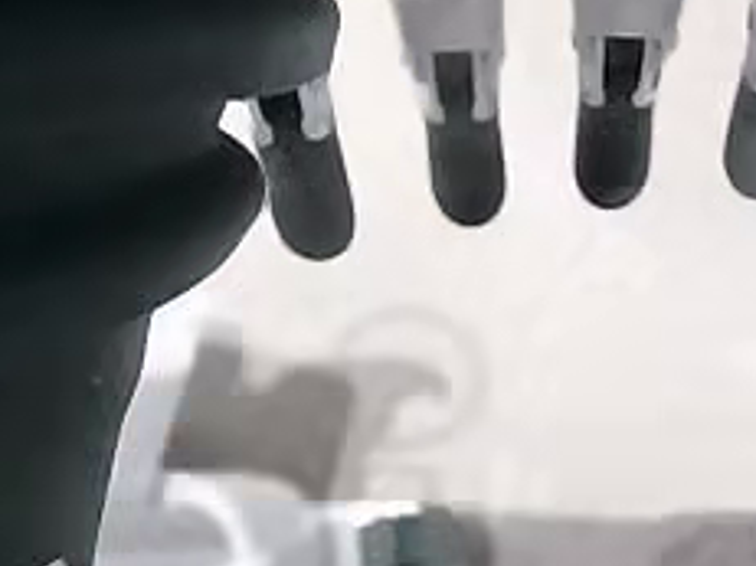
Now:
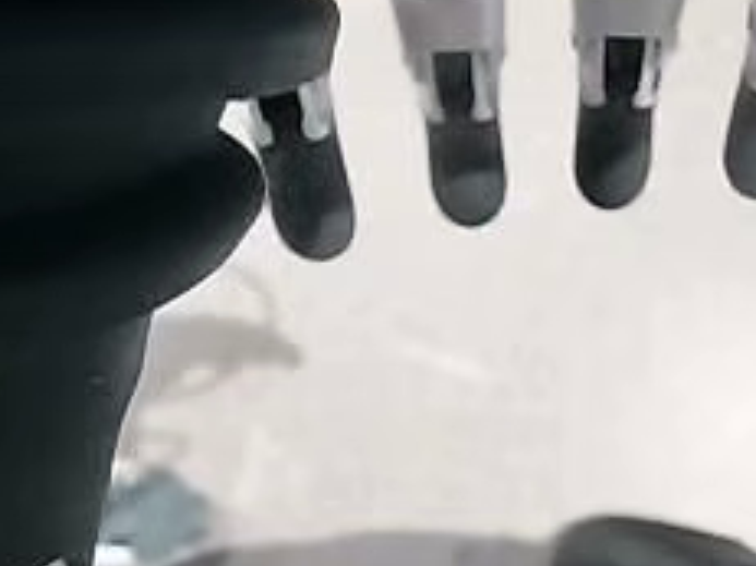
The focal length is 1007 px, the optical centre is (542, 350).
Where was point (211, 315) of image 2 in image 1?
[441, 363]
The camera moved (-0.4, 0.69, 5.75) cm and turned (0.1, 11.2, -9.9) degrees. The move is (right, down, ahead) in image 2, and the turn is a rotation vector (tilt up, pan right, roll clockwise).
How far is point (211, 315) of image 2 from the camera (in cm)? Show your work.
In image 1: (441, 363)
Lens distortion: small
Without the rotation = (441, 363) rotated by (-0.1, -11.2, 9.9) degrees = (236, 330)
Parallax in x = 236 − 211 = 25 px
Pixels from centre = 236 − 542 = -306 px
Depth = (focal length × move right − pixels from centre × move ahead) / parallax = (1007 × (-0.4) − (-306) × 5.75) / 25 = (-402.8 − (-1759.5)) / 25 = 1356.7 / 25 = 54.3 cm
